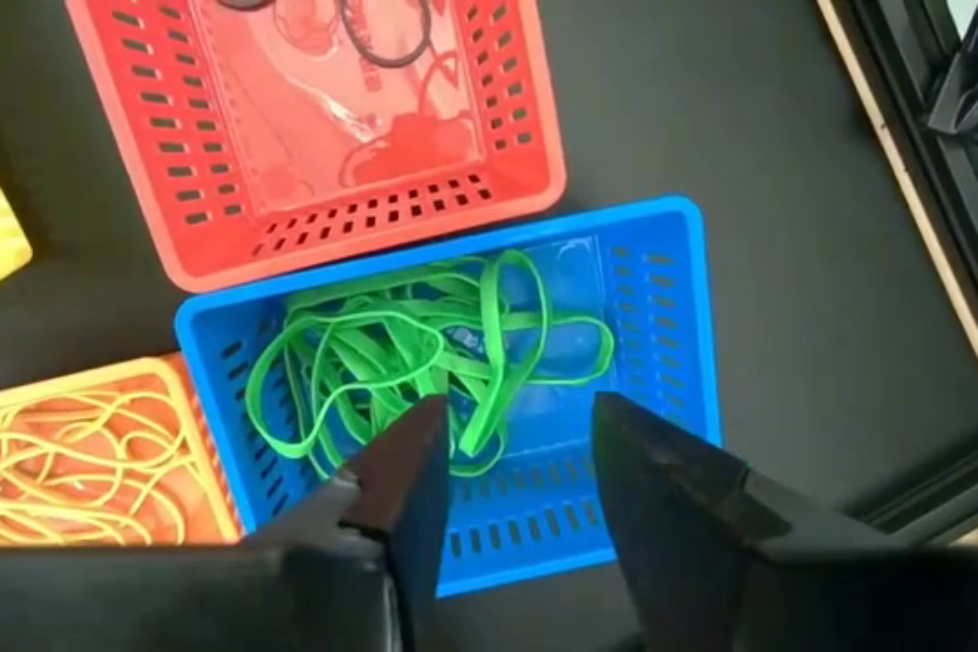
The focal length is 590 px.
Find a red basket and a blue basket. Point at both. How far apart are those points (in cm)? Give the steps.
Red basket: pixel (316, 156), depth ≈ 20.8 cm
Blue basket: pixel (616, 256), depth ≈ 21.7 cm
Difference across the image ≈ 11.4 cm
Depth difference = 21.7 - 20.8 = 0.9 cm
Straight-line distance = √(difference across the image² + depth difference²) = √(11.4² + 0.9²) = 11.4 cm
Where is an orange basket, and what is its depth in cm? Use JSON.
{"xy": [66, 460], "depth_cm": 22.9}
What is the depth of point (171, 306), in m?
0.221
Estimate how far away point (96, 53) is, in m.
0.147
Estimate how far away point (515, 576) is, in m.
0.194
